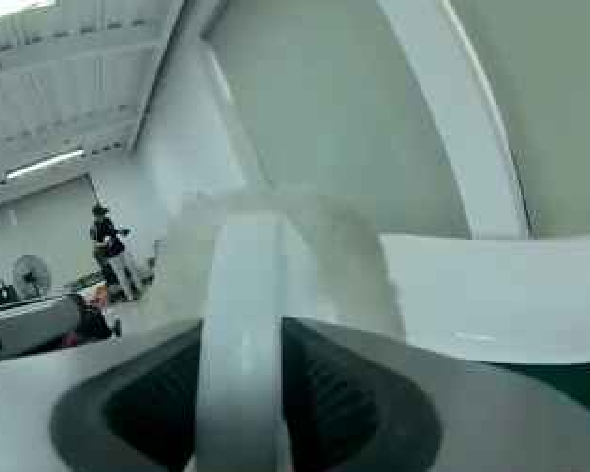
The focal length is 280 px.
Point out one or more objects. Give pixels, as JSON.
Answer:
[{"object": "white handle", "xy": [242, 341]}]

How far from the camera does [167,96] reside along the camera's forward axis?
2601 millimetres

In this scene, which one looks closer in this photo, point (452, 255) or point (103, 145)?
point (452, 255)

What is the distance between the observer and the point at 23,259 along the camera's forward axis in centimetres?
325.1

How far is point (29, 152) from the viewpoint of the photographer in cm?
253.6

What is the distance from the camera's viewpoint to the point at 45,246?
3415mm

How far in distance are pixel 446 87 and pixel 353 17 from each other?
62.2 centimetres

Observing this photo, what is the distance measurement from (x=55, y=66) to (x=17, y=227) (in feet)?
9.585

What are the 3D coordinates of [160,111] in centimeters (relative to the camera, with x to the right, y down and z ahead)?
(-161.0, -144.9, 289.7)

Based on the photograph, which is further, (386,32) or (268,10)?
(268,10)

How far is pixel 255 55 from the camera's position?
1679 mm

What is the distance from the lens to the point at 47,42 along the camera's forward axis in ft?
4.305

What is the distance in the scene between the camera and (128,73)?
2452 millimetres

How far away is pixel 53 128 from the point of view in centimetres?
263.8

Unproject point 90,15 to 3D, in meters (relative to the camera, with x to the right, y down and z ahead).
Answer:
(-1.536, -1.605, 1.367)

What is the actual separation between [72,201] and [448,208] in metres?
4.816

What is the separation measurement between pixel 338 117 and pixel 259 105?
703 mm

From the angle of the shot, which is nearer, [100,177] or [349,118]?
[349,118]
